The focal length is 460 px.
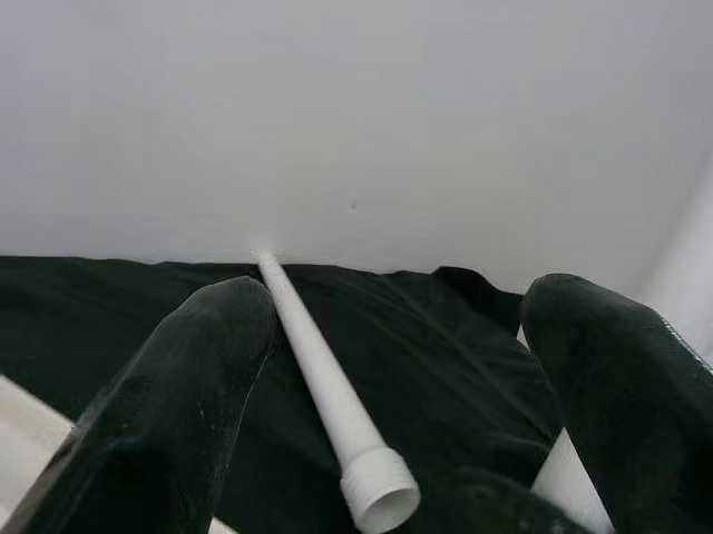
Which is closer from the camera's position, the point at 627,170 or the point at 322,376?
the point at 322,376

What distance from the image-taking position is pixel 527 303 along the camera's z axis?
0.099 metres

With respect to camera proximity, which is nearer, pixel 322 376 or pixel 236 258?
pixel 322 376

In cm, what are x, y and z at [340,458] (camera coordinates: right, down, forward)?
(-1.5, 14.6, 32.7)

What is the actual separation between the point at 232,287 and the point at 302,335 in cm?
38.2

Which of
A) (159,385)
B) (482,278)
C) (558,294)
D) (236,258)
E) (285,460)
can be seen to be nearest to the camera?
(159,385)

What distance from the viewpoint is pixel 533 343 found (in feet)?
0.315

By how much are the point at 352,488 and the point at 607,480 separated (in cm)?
26.2

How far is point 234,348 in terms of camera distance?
0.244 feet

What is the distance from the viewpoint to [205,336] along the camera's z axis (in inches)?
2.80

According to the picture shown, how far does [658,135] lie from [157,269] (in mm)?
867

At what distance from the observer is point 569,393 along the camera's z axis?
0.268 feet

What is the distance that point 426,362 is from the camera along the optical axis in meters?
0.521

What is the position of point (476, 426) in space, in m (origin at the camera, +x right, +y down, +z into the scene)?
(0.112, 0.163, 0.436)

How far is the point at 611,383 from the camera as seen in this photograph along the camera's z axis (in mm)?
70

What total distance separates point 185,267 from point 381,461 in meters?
0.355

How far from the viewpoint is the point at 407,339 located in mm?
553

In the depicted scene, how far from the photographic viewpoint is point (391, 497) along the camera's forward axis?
295mm

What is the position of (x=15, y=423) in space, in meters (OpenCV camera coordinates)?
(-0.215, 0.102, 0.276)

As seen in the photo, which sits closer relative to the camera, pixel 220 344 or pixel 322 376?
pixel 220 344

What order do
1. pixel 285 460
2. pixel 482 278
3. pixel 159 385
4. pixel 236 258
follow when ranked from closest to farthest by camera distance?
pixel 159 385 < pixel 285 460 < pixel 236 258 < pixel 482 278

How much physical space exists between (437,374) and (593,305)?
44.3 centimetres
